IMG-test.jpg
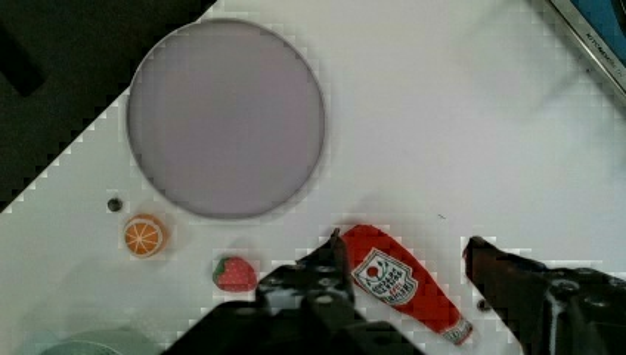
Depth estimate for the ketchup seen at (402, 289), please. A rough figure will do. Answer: That's 22 inches.
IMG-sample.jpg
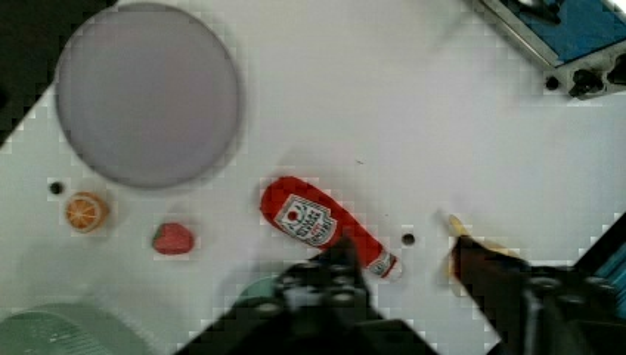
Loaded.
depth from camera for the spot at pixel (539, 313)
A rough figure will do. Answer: I'd estimate 5 inches.
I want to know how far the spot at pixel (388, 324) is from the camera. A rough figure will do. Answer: The camera is 3 inches from the spot at pixel (388, 324).
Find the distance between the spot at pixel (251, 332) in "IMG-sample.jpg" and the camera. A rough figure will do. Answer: Roughly 4 inches from the viewpoint.
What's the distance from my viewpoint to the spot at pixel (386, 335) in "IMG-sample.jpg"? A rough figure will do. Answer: I'd estimate 3 inches.
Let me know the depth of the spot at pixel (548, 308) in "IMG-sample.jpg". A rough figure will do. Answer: 5 inches or so.
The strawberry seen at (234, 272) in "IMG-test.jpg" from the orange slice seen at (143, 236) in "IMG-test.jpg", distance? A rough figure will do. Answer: Just about 5 inches.
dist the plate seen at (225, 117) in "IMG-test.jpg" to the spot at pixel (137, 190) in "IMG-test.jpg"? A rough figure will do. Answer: It comes to 6 inches.
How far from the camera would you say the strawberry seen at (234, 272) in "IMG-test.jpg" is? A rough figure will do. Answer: That's 23 inches.
